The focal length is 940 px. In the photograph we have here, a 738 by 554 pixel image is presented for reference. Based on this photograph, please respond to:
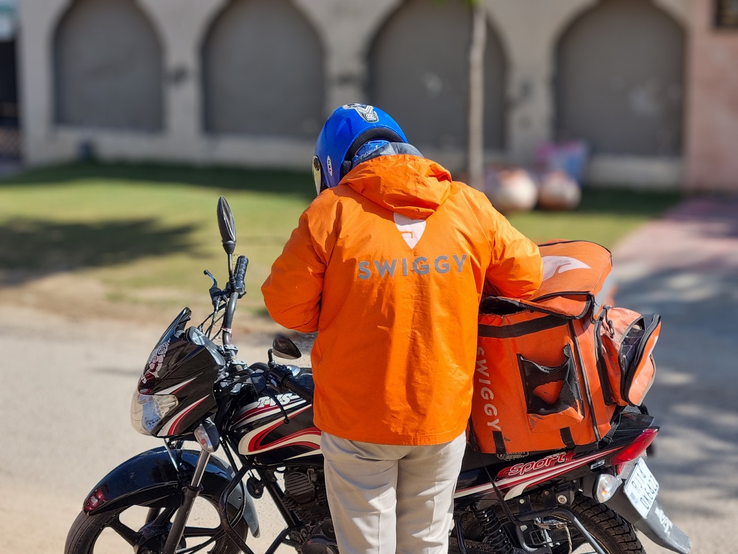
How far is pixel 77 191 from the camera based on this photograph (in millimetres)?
14258

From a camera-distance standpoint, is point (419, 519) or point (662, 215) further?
point (662, 215)

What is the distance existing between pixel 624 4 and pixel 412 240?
1278 centimetres

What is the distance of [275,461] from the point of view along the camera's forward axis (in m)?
3.06

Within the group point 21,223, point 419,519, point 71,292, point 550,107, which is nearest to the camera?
point 419,519

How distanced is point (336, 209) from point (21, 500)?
2.66 metres

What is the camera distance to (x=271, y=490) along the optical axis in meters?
3.12

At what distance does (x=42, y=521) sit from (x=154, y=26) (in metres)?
15.0

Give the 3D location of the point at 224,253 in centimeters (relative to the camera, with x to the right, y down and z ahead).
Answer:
(-148, -24, 962)

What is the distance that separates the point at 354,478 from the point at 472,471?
508 mm

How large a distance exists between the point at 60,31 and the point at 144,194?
6675 millimetres

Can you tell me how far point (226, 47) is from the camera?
56.8 feet

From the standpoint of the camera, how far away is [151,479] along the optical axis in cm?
312

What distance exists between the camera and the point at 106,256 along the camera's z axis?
31.8 feet

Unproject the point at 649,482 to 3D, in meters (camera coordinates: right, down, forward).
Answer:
(0.92, 0.67, 3.08)

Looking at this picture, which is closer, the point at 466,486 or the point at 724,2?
the point at 466,486

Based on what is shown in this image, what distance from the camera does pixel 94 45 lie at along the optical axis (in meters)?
18.4

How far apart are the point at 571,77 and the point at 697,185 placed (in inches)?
103

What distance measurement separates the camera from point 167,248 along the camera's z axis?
1005cm

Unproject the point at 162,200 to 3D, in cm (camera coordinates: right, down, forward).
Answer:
(-293, -108, 1330)

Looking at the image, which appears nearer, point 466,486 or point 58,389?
point 466,486

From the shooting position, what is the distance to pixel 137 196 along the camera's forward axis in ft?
44.9

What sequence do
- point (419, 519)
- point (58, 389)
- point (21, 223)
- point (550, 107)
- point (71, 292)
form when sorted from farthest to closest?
point (550, 107)
point (21, 223)
point (71, 292)
point (58, 389)
point (419, 519)
